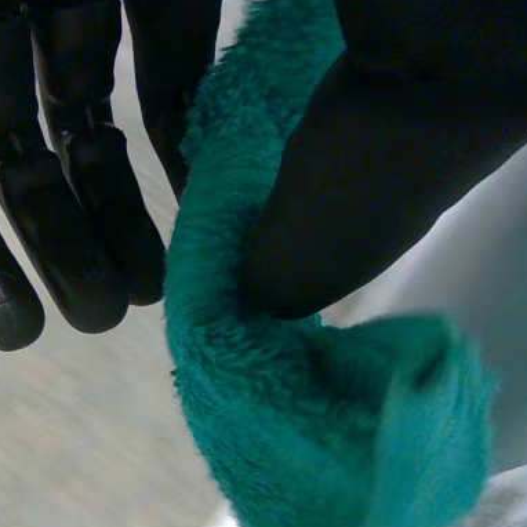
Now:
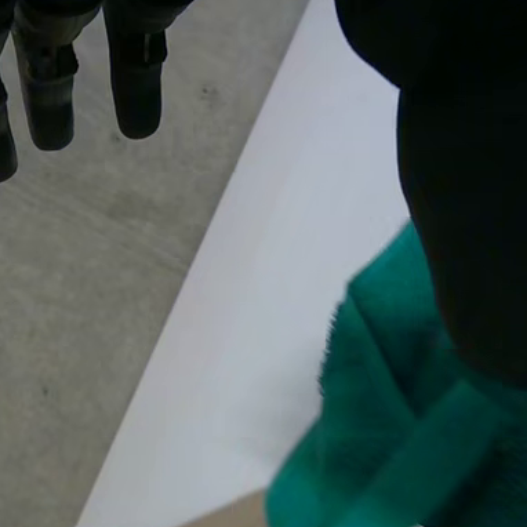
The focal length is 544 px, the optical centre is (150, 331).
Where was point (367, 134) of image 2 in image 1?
out of view
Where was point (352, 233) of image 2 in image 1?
out of view
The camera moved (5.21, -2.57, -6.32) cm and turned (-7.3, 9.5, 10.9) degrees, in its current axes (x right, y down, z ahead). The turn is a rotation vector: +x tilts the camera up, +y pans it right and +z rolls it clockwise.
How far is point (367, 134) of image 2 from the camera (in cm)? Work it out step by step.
Match in image 1: out of view, so can't triangulate
Depth ≈ 40.1 cm
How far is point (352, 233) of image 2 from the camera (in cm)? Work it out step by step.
Match in image 1: out of view, so can't triangulate
Depth ≈ 36.2 cm
